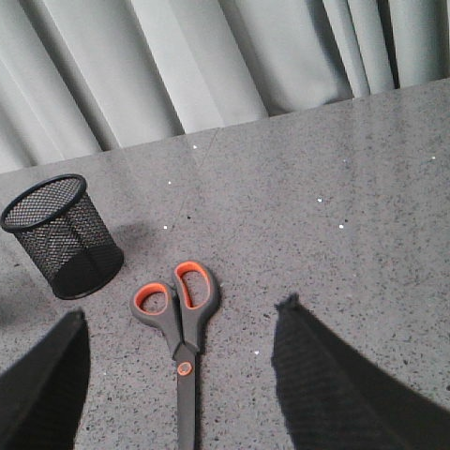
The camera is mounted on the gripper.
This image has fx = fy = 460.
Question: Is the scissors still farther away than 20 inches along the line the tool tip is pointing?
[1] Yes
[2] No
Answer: [2] No

